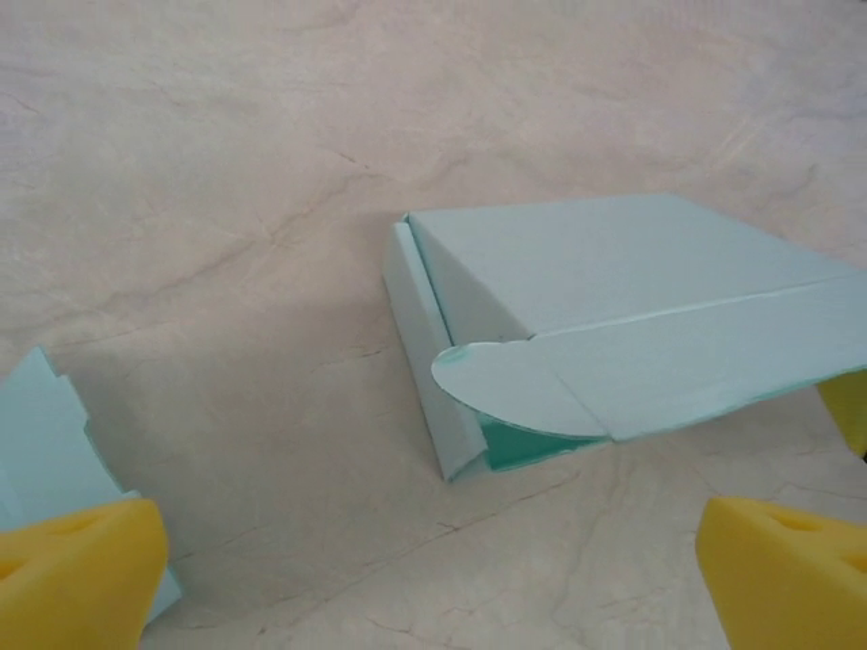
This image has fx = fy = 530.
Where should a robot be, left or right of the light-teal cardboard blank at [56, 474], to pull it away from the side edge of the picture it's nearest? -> right
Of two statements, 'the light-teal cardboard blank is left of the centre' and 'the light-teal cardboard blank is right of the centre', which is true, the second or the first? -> the first
